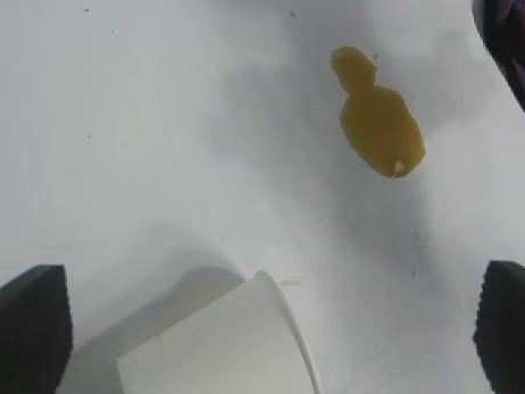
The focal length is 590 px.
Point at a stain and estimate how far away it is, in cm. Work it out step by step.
Position in the image: (376, 125)
Edges: (334, 50), (408, 174)
Apparent size = √((408 - 334)² + (174 - 50)²) = 144 px
Real size ≈ 9.1 cm
Distance = focal length · real size / apparent size = 590 · 9.1 / 144 = 37.3 cm
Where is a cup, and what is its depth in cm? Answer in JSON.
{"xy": [218, 369], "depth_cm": 24.4}
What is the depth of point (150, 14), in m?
0.31
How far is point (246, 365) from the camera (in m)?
0.25
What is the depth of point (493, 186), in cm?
40.0
